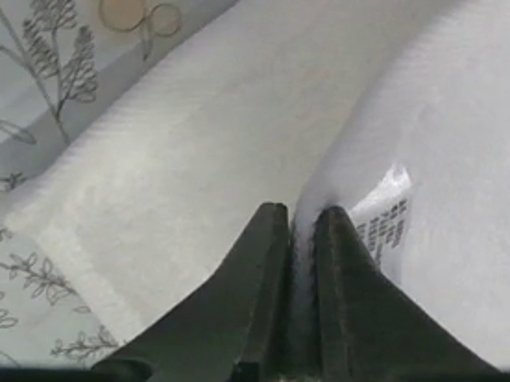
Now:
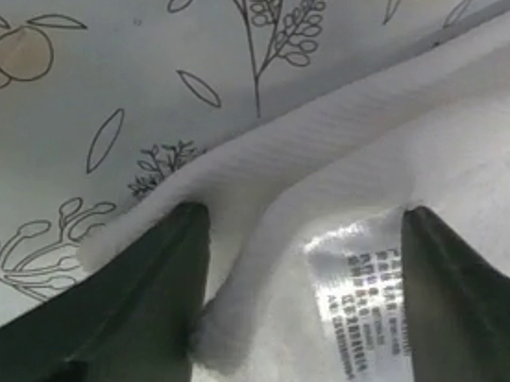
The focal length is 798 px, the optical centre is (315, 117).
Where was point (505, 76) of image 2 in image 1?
[251, 81]
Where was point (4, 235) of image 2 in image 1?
out of view
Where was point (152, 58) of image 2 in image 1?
out of view
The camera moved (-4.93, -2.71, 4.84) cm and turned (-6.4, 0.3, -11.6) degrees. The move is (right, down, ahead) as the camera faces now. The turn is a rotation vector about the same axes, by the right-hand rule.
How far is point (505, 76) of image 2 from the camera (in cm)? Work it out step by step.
In image 1: (251, 81)
Lens distortion: small
With the camera's turn undone = (251, 81) rotated by (6.4, -0.3, 11.6) degrees = (264, -21)
Parallax in x = 264 - 505 = -241 px
Pixels from centre = 264 - 315 = -51 px
Depth = (focal length * move right - pixels from centre * move ahead) / parallax = (798 * (-4.93) - (-51) * 4.84) / (-241) = (-3934.14 - (-246.84)) / (-241) = -3687.3 / (-241) = 15.3 cm
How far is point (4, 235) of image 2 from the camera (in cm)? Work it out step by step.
In image 1: out of view, so can't triangulate
Depth by eye ~ 14.0 cm
